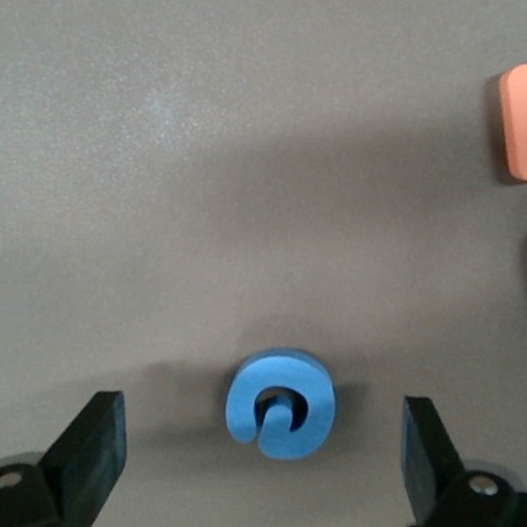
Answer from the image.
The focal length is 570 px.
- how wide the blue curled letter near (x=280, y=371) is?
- 3.2 centimeters.
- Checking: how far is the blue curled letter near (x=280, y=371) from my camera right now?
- 16.4 centimeters.
